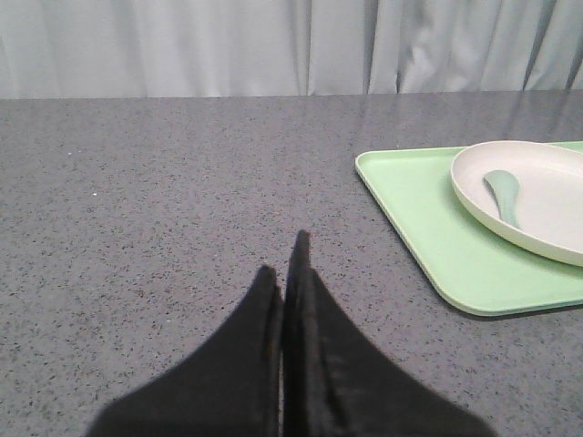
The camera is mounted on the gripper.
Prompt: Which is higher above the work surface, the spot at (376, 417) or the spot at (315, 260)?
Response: The spot at (376, 417).

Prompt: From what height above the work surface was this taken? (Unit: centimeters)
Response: 26.2 cm.

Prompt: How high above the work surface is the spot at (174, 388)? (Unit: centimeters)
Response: 20.4 cm.

